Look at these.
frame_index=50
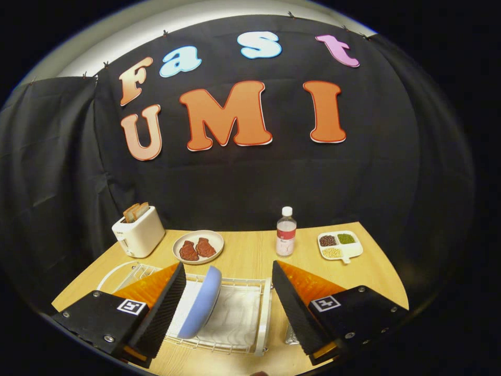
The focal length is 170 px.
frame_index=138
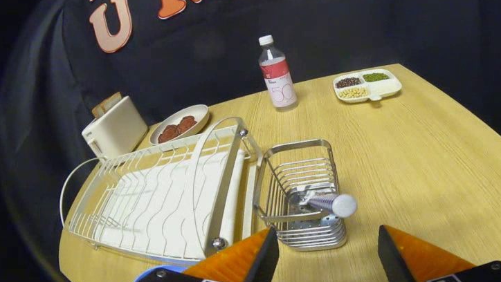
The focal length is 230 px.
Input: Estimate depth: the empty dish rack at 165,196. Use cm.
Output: 38.9 cm
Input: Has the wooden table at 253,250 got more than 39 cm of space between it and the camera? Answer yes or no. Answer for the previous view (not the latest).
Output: yes
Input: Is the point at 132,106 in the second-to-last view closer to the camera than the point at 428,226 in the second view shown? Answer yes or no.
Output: no
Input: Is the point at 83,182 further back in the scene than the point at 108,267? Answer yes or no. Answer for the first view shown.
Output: yes
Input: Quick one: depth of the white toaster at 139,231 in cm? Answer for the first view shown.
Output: 47.6 cm
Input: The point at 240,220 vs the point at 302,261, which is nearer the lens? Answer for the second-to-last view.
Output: the point at 302,261
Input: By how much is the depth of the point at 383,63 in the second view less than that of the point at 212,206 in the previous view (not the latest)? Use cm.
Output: 15.6 cm
